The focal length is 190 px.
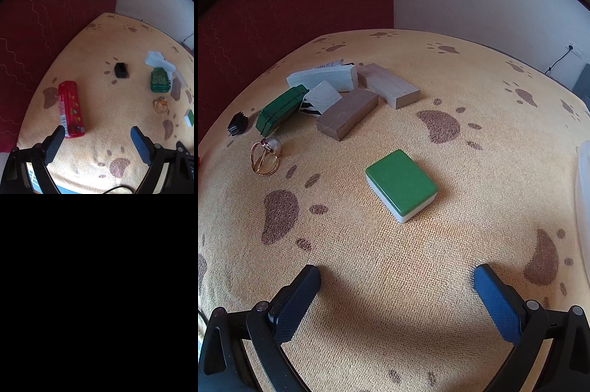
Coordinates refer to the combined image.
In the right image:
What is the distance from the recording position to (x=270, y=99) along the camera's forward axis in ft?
0.661

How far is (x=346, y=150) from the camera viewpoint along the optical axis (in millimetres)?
147

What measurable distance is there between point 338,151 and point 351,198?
0.046m

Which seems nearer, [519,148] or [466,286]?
[466,286]

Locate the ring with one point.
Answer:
[264, 159]

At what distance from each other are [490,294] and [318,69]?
26.0cm

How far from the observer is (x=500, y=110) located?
0.567ft

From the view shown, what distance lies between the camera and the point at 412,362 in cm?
8.0

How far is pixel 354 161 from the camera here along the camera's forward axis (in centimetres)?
14.2

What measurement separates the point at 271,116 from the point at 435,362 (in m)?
0.228

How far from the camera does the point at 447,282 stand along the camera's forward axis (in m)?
0.102

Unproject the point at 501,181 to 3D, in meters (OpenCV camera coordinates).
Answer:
(0.087, -0.014, 0.133)

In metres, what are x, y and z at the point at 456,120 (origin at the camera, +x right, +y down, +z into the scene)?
(0.059, -0.074, 0.162)

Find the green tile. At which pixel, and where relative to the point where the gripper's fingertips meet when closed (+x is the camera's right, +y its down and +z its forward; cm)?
(401, 184), offset (0.1, -5.4, -1.5)

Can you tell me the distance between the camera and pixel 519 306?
0.193 ft

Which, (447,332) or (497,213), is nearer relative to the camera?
(447,332)

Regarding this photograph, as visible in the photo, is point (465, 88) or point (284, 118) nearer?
point (284, 118)

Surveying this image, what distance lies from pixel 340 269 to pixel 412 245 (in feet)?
0.158

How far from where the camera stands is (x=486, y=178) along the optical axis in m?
0.134
